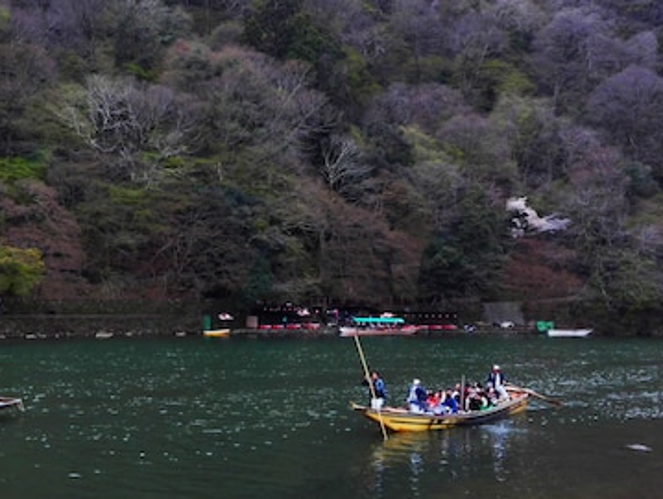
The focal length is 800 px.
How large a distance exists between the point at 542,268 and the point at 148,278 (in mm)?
32928

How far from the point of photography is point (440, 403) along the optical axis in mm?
27176

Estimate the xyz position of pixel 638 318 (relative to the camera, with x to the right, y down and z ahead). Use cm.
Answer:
(2373, 528, 6452)

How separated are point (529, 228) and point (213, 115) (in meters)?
29.4

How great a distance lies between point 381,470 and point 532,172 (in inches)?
2397

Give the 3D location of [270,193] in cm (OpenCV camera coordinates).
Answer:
(-460, -425, 5967)

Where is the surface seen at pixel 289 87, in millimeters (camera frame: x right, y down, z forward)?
(-3688, -13999, 68272)

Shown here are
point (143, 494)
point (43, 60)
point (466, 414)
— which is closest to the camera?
point (143, 494)

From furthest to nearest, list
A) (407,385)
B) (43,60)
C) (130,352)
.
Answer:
1. (43,60)
2. (130,352)
3. (407,385)

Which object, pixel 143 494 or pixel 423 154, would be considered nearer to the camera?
pixel 143 494

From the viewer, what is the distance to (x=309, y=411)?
29.3 metres

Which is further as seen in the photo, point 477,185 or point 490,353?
point 477,185

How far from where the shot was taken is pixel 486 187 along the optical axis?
68694 millimetres

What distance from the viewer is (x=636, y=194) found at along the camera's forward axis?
75835 millimetres

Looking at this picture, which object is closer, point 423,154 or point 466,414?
point 466,414

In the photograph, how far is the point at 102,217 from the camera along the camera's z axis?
53837mm

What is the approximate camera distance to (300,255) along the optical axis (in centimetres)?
5902

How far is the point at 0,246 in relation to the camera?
47.9m

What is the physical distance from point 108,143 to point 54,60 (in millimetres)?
11849

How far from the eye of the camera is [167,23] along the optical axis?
248 ft

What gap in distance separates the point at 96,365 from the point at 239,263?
1900 cm

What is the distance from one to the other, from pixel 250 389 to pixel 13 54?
133 feet

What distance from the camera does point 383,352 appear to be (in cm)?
4800
